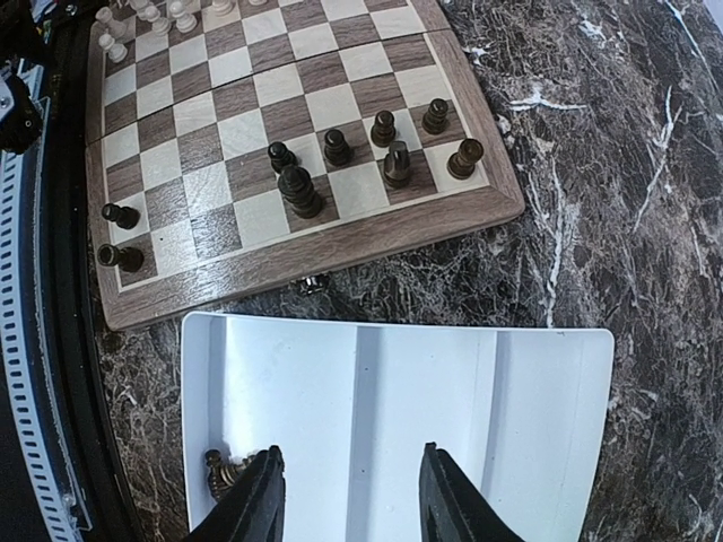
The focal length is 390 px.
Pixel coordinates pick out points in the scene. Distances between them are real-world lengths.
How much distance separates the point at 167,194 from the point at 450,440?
0.247m

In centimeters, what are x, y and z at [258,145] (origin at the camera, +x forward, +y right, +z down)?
(23.3, -5.9, -8.1)

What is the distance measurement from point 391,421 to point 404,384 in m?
0.026

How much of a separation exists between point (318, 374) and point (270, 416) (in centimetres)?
4.4

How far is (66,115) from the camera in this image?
0.888ft

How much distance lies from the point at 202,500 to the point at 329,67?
0.307 m

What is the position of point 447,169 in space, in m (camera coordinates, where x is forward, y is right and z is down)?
(0.226, 0.059, -0.062)

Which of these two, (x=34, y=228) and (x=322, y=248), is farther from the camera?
(x=34, y=228)

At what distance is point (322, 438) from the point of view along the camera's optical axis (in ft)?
0.778

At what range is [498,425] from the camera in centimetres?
23.3

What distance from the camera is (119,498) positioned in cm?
24.0

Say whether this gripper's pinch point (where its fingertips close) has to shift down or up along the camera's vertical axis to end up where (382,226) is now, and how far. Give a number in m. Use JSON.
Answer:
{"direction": "up", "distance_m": 0.079}

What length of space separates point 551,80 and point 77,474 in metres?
0.512

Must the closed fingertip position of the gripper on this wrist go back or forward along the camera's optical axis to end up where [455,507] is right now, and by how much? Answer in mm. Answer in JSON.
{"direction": "back", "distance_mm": 27}

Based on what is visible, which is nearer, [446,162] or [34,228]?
[446,162]

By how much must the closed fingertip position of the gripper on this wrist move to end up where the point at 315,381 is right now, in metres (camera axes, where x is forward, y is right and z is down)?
(0.147, -0.023, 0.018)

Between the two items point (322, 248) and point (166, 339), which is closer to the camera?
point (322, 248)

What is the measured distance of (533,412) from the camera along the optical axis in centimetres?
23.2

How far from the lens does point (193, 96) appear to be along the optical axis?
0.782 ft

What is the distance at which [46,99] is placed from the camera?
10.68 inches

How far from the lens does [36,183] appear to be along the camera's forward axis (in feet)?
0.863

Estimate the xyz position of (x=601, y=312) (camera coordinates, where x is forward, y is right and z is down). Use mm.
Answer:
(240, 182, 29)

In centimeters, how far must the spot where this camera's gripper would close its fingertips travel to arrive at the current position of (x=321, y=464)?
16.2

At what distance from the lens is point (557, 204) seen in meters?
0.248

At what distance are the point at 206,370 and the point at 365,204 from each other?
15.2cm
